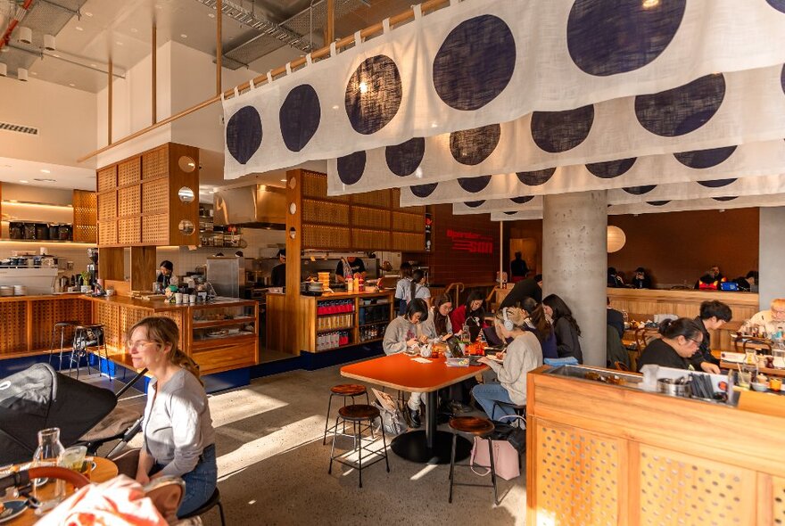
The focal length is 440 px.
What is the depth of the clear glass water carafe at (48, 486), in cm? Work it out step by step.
Edges: (48, 428), (48, 509)
True size ≈ 36.3 cm
Size in the image = 509 - 428 = 81 px
Distance = focal length * true size / size in the image = 440 * 36.3 / 81 = 197.2 cm
